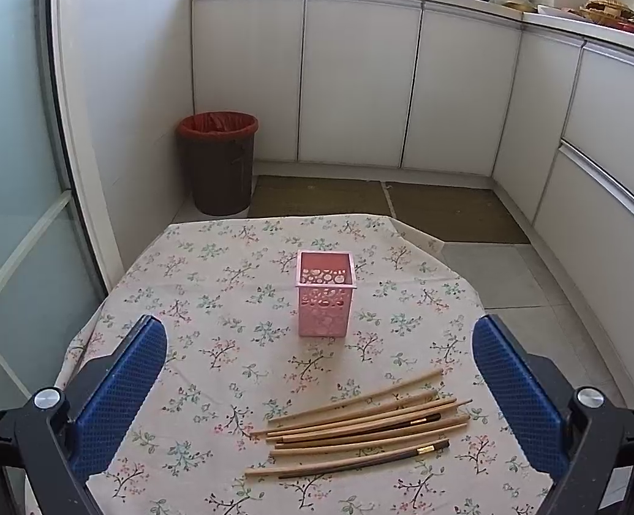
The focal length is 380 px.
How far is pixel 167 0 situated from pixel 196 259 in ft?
2.620

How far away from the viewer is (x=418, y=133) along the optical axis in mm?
1335

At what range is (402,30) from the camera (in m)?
1.092

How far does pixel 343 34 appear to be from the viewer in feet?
3.642

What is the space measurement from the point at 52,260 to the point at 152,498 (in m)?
0.334

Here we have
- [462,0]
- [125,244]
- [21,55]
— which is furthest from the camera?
[462,0]

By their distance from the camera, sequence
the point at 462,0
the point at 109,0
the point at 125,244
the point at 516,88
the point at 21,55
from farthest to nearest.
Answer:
the point at 516,88 > the point at 462,0 > the point at 125,244 > the point at 109,0 > the point at 21,55

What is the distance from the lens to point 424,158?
1401mm

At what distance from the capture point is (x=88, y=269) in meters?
0.534

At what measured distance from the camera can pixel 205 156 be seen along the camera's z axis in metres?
1.100

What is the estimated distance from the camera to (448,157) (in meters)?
1.395

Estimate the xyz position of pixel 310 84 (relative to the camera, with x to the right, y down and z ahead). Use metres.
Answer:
(-0.025, -0.601, 1.224)

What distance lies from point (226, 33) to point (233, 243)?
85.9 cm

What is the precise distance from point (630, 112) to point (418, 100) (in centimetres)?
77.7

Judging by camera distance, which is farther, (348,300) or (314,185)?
(314,185)

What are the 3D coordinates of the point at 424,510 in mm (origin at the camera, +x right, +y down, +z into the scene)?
(113, 279, 331)

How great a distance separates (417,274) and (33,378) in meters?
0.621

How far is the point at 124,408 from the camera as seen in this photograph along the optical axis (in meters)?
0.087

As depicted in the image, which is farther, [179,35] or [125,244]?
[179,35]

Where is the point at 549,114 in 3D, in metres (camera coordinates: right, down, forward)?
(0.749, -0.439, 0.982)

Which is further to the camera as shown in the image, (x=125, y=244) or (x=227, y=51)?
(x=227, y=51)

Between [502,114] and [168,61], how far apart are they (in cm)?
121.7

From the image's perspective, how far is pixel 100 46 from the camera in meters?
0.596
